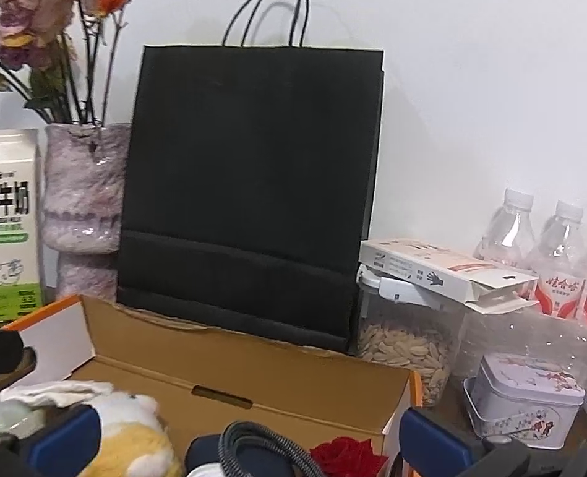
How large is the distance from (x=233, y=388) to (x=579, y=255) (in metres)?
0.404

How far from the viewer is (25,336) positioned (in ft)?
1.126

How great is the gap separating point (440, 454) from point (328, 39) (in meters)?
0.490

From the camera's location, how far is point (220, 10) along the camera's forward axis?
52.5 cm

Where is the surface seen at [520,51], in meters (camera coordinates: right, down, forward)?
(0.259, -0.219, 0.449)

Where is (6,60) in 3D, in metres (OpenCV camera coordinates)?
(-0.287, -0.195, 0.383)

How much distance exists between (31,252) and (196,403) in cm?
28.1

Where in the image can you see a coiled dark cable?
(275,474)

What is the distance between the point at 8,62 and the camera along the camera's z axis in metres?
0.386

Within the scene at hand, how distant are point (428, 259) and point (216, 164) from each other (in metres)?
0.220

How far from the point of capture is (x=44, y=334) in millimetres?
368

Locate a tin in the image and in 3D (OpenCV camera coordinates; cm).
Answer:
(523, 399), at (21.7, 14.1, 36.9)

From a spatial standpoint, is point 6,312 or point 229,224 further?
point 6,312

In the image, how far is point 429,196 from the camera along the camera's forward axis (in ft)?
1.659

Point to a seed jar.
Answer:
[405, 356]

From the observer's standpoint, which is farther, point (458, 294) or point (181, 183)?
point (181, 183)

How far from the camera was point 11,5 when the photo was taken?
0.343 metres

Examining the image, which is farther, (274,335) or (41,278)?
(41,278)

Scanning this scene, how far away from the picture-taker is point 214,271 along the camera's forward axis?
45.7cm

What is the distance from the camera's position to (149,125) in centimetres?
45.4
